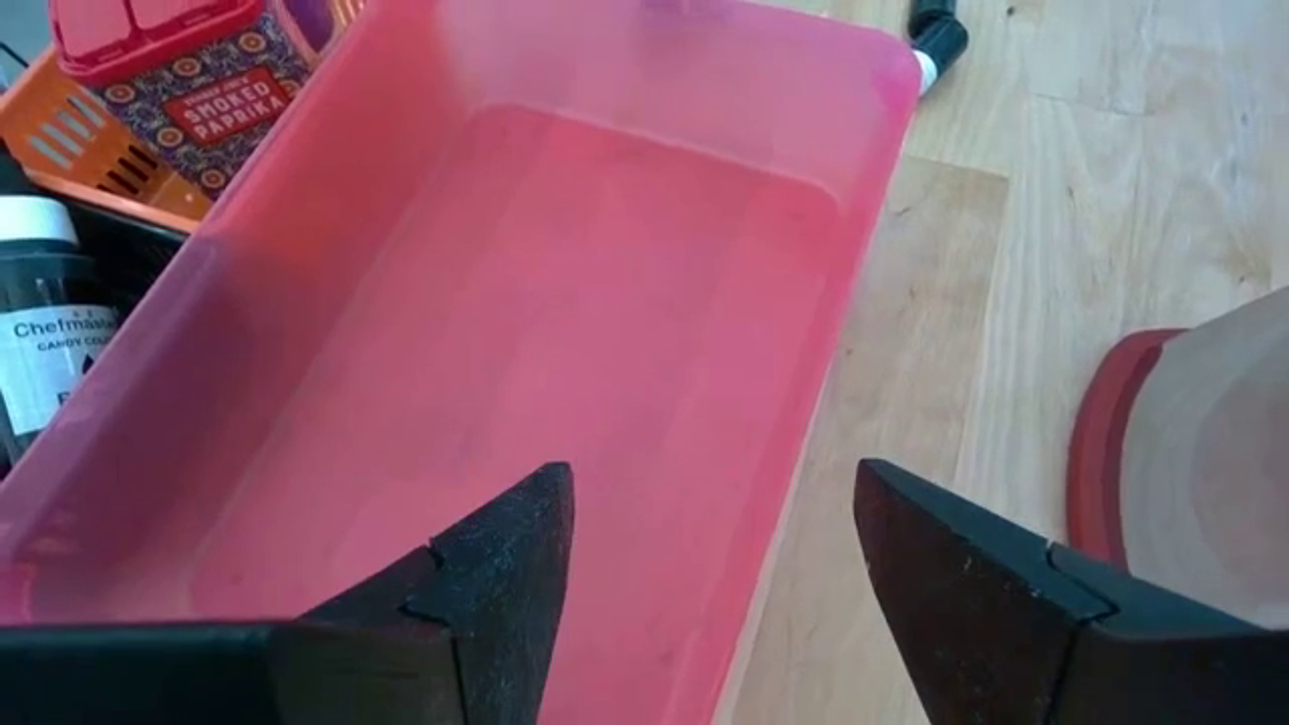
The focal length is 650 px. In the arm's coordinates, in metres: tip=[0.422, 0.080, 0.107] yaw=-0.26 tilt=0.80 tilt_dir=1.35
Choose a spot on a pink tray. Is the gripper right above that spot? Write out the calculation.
Pink tray: pixel (526, 345)
Spot straight below the gripper: (698, 577)
Gap right in the image: about -0.061 m
Gap up in the image: about 0.083 m
Image right, in the arm's axes = (cos(yaw), sin(yaw)) = (cos(-0.26), sin(-0.26)) = (0.966, -0.257)
Image up, in the arm's axes = (-sin(yaw), cos(yaw)) = (0.257, 0.966)
Move = gap right * image right + gap up * image up = -0.061 * (0.966, -0.257) + 0.083 * (0.257, 0.966) = (-0.038, 0.096) m
New position = tip + move = (0.422, 0.080) + (-0.038, 0.096) = (0.384, 0.176) m
Distance to move = sqrt((-0.038)^2 + 0.096^2) = 0.103 m
Lined up (within 0.02 m)? 0.103 >= 0.02, so no
